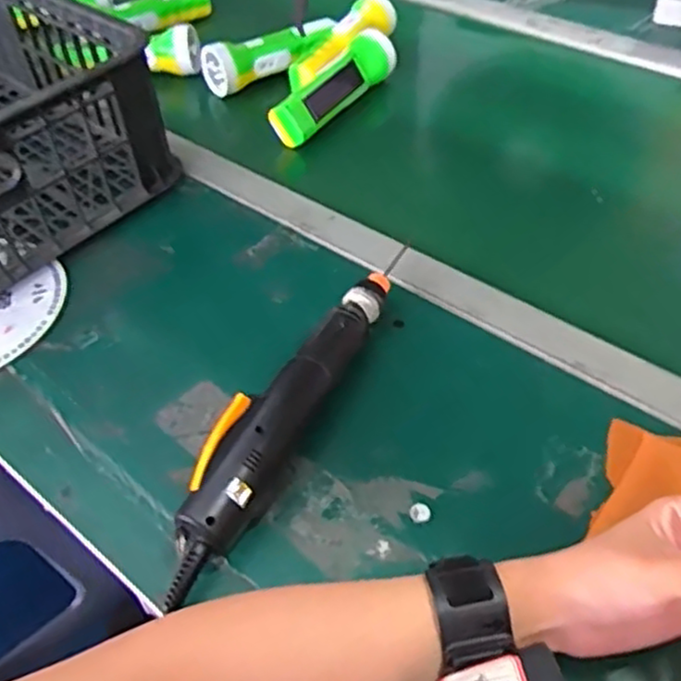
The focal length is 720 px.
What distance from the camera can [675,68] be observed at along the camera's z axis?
825 mm

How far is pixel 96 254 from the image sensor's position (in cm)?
62.6

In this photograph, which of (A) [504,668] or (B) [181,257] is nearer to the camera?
(A) [504,668]

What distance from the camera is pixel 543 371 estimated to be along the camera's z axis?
20.58 inches

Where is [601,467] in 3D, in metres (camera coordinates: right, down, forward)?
(0.168, 0.082, 0.464)

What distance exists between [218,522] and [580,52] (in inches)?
29.23

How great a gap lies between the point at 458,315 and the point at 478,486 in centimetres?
15.2

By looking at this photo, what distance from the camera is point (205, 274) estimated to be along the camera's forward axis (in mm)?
607

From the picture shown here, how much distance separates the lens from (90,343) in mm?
563

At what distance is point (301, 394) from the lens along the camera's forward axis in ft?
1.588

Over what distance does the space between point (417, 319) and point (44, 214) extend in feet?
1.160

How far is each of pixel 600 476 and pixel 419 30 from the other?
717 mm

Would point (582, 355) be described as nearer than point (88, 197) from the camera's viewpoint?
Yes

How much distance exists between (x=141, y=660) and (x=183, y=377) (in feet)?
0.757

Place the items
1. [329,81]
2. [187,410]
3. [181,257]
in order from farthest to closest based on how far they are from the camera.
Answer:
[329,81] → [181,257] → [187,410]

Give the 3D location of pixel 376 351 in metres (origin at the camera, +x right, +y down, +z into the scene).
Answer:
(0.027, 0.008, 0.552)

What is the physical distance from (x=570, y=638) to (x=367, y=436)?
186 millimetres

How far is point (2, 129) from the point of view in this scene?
520 millimetres

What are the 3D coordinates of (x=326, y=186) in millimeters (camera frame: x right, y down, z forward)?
(-16, -172, 805)

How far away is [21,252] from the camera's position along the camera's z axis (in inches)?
24.56

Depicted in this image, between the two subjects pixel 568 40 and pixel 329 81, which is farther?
pixel 568 40

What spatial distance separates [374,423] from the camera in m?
0.504

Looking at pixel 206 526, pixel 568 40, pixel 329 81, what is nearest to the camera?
pixel 206 526
